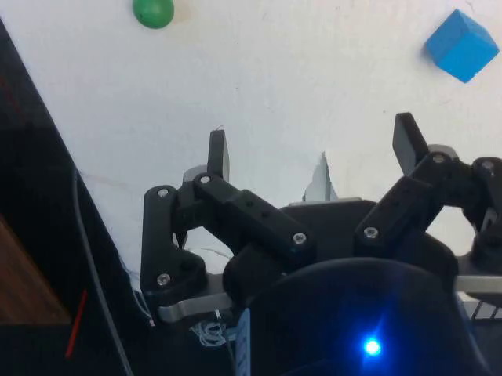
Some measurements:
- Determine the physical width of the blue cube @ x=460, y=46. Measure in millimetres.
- ~63 mm
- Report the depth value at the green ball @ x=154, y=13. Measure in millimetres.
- ~508 mm
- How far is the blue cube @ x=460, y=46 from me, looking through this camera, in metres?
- ~0.515 m
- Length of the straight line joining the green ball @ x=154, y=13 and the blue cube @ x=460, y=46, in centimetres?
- ~32.8 cm
